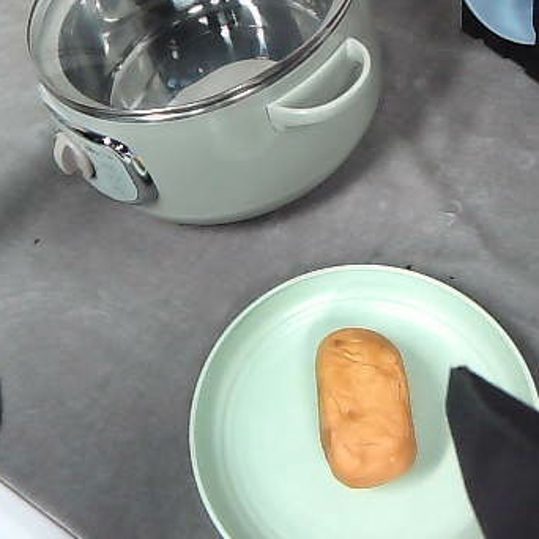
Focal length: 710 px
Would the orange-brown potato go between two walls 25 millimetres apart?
No
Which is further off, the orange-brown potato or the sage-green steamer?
The sage-green steamer
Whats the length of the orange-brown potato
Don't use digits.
Ninety millimetres
